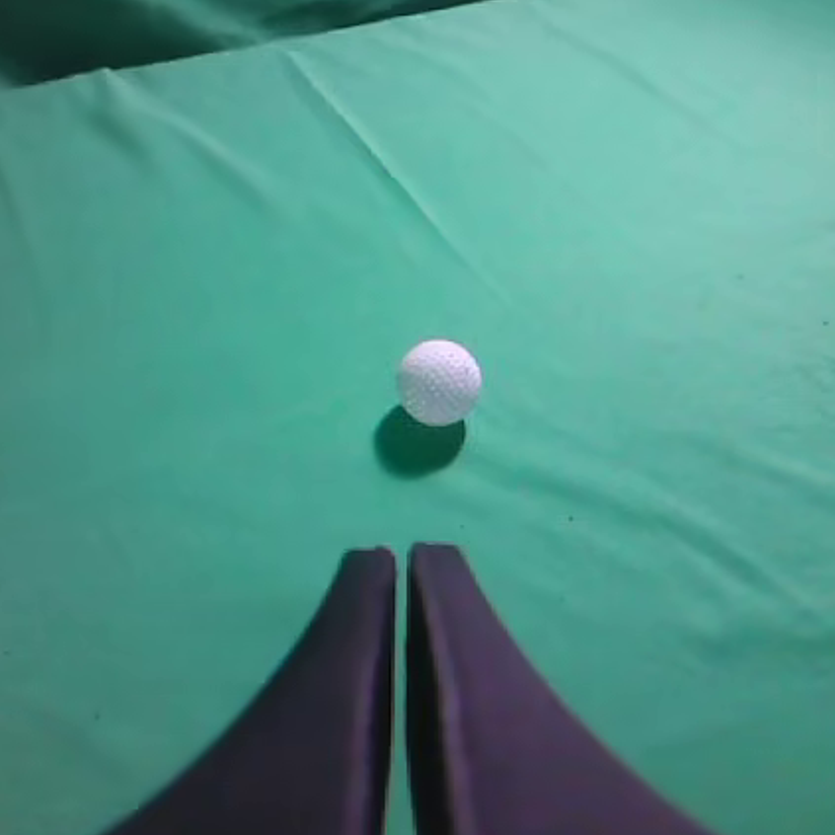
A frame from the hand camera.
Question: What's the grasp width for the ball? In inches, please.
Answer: roughly 1.5 inches

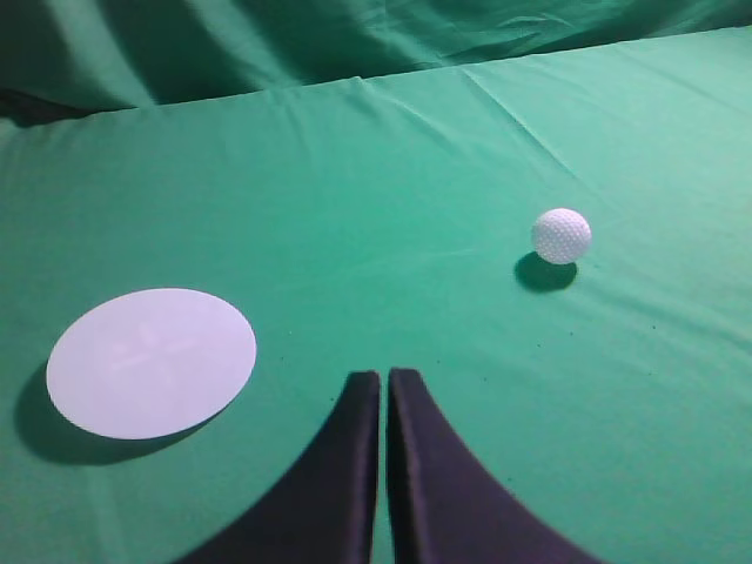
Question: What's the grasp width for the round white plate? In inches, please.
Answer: roughly 4.6 inches

